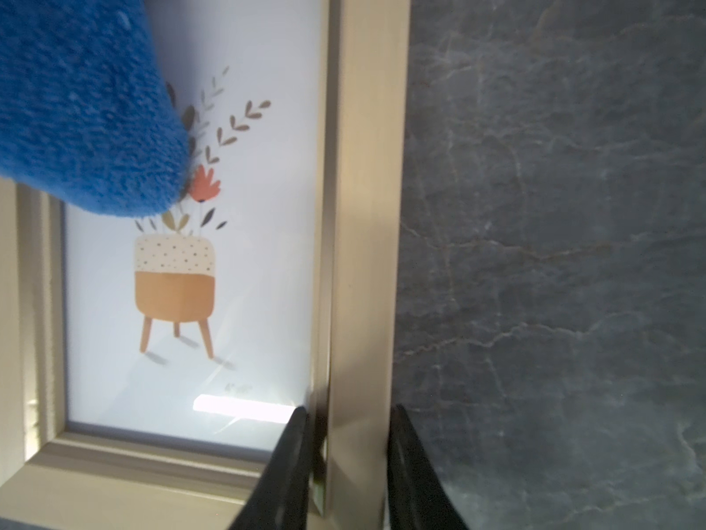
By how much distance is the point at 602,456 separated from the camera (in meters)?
0.095

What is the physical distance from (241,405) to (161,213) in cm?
6.7

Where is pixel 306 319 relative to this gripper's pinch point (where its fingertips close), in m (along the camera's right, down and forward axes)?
(-0.016, -0.034, 0.001)

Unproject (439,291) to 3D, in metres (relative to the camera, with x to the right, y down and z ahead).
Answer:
(0.028, 0.008, 0.097)

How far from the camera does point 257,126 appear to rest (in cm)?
9.3

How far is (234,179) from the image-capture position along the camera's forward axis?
0.095 meters

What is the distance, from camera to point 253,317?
0.098 m

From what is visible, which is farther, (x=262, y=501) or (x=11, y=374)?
(x=11, y=374)

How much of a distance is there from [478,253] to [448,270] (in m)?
0.010

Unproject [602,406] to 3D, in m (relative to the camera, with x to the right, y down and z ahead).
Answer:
(0.076, 0.040, 0.094)

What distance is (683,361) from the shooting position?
0.090 metres

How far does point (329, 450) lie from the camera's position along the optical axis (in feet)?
0.283

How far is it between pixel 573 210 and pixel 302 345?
0.091 m

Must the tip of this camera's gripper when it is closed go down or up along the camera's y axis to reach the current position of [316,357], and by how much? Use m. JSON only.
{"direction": "up", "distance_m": 0.023}

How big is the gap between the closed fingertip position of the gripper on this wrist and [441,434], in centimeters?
2.9

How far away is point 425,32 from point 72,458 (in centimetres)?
18.3

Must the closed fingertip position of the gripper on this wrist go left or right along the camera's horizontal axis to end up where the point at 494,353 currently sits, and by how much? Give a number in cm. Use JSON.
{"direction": "right", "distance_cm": 4.4}

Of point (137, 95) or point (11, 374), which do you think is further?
point (11, 374)

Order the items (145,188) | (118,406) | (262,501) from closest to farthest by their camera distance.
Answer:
(262,501)
(145,188)
(118,406)

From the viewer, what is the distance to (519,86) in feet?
0.294

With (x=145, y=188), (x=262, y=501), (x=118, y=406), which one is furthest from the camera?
(x=118, y=406)

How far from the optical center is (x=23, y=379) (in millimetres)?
101

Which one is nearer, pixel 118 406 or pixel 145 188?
pixel 145 188

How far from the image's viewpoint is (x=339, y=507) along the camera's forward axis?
0.285 feet

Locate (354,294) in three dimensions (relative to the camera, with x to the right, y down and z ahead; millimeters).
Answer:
(0, 8, 83)

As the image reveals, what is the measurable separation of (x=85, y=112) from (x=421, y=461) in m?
0.113

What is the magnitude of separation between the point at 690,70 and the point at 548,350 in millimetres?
81
